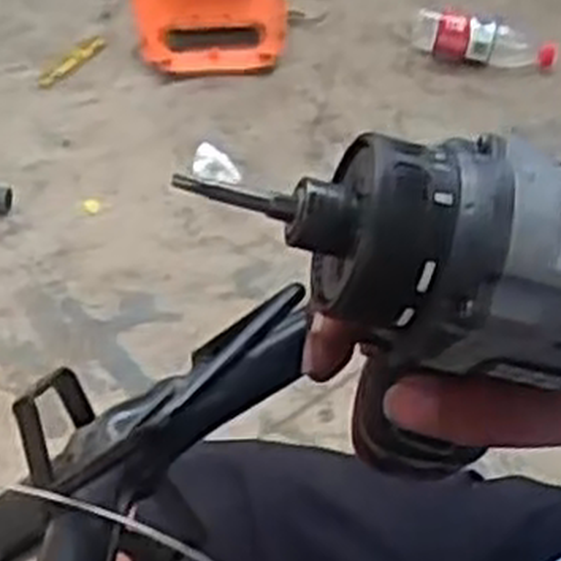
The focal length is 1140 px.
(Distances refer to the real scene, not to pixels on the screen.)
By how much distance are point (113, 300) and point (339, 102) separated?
0.490 metres

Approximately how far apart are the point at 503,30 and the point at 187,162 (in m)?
0.542

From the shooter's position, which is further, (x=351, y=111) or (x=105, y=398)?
(x=351, y=111)

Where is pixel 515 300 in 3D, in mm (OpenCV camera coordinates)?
(55, 5, 266)

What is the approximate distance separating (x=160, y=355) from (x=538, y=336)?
1.128 m

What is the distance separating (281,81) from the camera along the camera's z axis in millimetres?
1751

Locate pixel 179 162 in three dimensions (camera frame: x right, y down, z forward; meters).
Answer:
(-0.140, -0.164, 1.615)

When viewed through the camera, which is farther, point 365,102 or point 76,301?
point 365,102

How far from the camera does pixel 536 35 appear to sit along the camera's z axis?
182.3 cm

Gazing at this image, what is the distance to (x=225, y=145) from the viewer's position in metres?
1.627

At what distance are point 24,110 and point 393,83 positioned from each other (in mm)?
549

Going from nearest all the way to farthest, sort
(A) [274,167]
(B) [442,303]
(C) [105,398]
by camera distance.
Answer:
(B) [442,303] → (C) [105,398] → (A) [274,167]

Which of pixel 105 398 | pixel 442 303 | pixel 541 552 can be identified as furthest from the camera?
pixel 105 398

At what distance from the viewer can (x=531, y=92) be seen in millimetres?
1765

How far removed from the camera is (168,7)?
1764mm

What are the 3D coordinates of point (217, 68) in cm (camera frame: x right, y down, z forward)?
(-9.4, -32.0, 176.6)

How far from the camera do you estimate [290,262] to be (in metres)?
1.449

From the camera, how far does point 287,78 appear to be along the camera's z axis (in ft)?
5.756

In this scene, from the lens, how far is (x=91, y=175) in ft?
5.209

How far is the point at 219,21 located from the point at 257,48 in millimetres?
76

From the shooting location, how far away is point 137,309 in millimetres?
1401

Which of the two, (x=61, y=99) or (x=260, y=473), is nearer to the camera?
(x=260, y=473)

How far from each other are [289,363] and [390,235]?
0.456 feet
